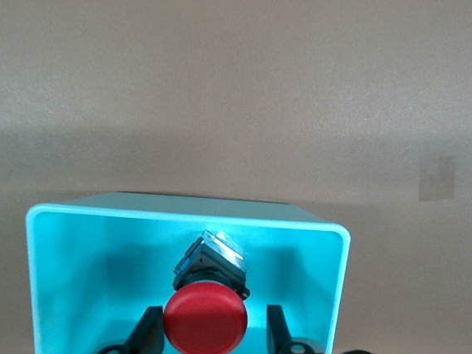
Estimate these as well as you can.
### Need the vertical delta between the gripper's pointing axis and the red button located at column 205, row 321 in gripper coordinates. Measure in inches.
Up 0.4 inches.

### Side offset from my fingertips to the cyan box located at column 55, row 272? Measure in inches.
Left 3.1 inches.

